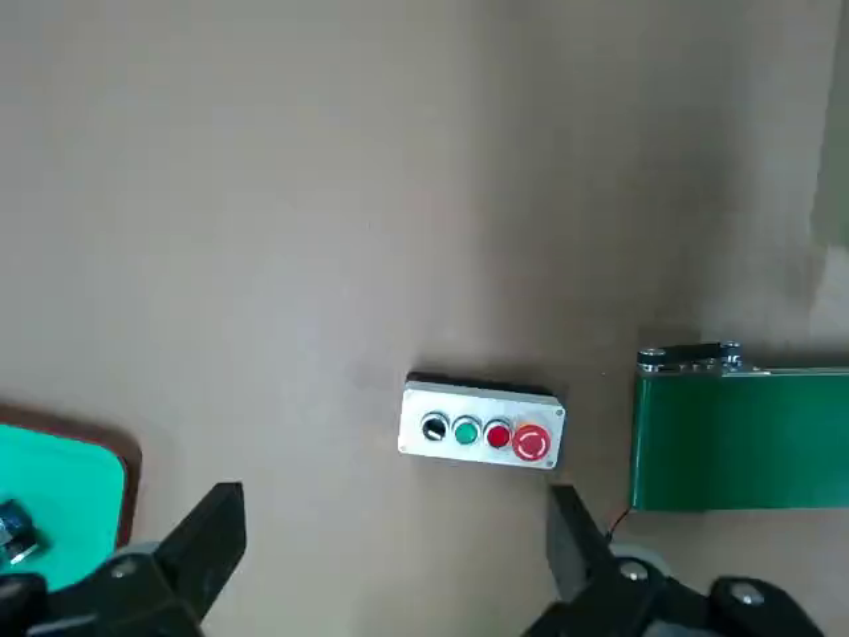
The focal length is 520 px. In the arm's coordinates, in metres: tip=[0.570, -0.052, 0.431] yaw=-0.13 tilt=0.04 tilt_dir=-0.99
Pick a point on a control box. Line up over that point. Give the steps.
Control box: at (496, 424)
Where the gripper would land: (416, 311)
Gap right in the picture ~ 0.083 m
Gap up in the picture ~ -0.107 m
Picture right, in the arm's axes = (cos(yaw), sin(yaw)) = (cos(-0.13), sin(-0.13)) = (0.992, -0.130)
Picture up, in the arm's axes = (-sin(yaw), cos(yaw)) = (0.130, 0.992)
Move = gap right * picture right + gap up * picture up = 0.083 * (0.992, -0.130) + (-0.107) * (0.130, 0.992) = (0.068, -0.117) m
New position = tip + move = (0.570, -0.052) + (0.068, -0.117) = (0.638, -0.169) m
Length of the move = sqrt(0.068**2 + (-0.117)**2) = 0.135 m
Lined up before the move (within 0.02 m)? 0.135 >= 0.02, so no
